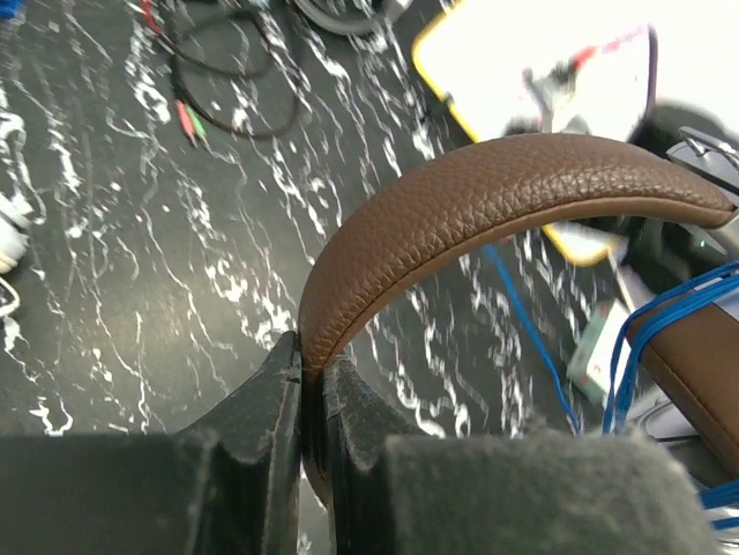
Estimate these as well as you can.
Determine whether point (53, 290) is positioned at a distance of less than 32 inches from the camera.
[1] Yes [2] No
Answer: 1
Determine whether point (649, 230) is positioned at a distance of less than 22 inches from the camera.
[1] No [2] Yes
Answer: 2
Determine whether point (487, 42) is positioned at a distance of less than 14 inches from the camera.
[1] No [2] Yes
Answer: 1
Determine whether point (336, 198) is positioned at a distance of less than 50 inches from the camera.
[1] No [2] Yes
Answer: 2
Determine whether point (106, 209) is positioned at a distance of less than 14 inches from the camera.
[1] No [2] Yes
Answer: 1
